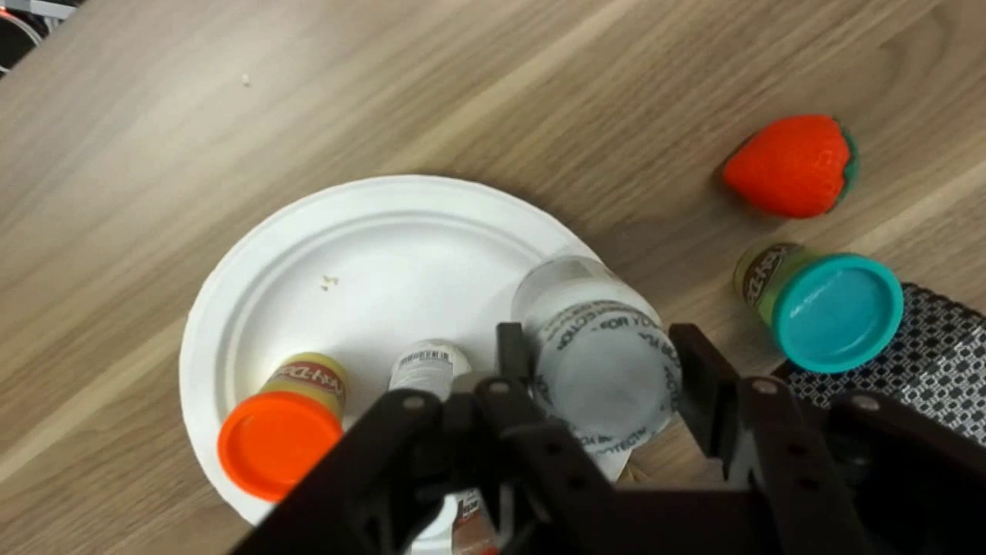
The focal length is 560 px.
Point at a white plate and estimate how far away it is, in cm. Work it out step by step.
Position in the image: (381, 267)
Edge pixels: (184, 421), (522, 201)
Size in pixels = √((522 − 184)² + (421 − 201)²) = 403 px
Actual size ≈ 18.6 cm
Depth = focal length × actual size / size in pixels = 560 × 18.6 / 403 = 25.8 cm
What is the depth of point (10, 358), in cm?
27.4
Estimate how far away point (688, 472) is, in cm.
31.6
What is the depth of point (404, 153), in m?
0.251
